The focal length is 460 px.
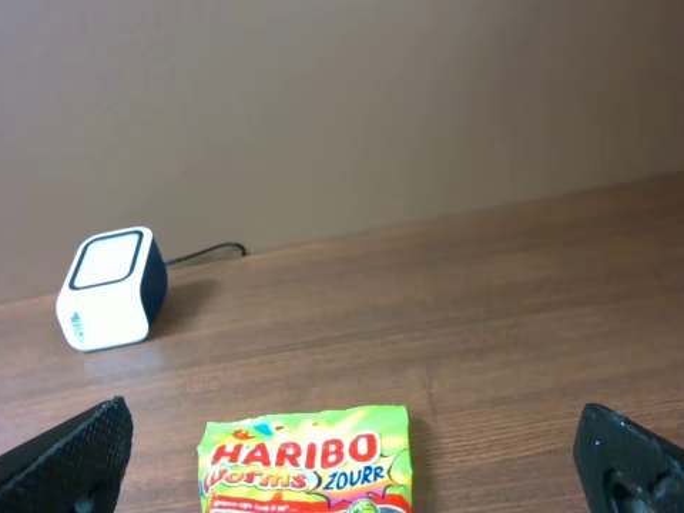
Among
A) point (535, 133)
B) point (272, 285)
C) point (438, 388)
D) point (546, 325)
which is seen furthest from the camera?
point (535, 133)

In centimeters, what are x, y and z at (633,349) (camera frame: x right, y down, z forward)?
(22.5, 7.2, 34.9)

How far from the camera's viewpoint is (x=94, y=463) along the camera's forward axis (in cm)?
8.3

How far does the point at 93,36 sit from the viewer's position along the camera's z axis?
51.7cm

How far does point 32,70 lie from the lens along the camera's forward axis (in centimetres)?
52.9

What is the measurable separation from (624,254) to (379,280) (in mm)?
257

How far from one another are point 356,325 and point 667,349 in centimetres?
25.5

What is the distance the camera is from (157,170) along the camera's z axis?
589mm

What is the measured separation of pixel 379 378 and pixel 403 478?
11.6 centimetres

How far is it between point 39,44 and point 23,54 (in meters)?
0.022

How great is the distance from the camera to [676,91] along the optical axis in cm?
58.1

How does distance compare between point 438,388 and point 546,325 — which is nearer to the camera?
point 438,388

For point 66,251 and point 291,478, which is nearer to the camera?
point 291,478

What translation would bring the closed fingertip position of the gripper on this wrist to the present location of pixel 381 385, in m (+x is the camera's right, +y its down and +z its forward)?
(0.029, 0.068, 0.272)

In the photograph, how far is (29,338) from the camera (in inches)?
21.57

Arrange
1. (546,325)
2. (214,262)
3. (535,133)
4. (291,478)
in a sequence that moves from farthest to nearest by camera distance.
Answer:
(214,262), (535,133), (546,325), (291,478)

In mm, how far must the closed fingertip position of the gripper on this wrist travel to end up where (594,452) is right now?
47

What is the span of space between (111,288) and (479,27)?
503 mm

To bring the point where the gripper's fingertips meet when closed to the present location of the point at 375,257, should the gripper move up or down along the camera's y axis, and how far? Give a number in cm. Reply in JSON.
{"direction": "up", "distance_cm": 3.4}

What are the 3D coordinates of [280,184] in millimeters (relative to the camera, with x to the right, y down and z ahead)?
(-81, -94, 606)

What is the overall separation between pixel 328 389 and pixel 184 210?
353 millimetres

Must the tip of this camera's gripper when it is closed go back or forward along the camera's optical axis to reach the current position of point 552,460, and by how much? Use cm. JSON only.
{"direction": "forward", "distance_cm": 18.4}

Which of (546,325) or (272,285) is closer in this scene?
(546,325)

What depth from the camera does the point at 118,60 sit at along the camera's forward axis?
53.0 cm

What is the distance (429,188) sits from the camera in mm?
620

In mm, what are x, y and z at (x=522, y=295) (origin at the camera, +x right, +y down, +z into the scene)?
(173, 38, 440)

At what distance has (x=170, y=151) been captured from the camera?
57.9 cm
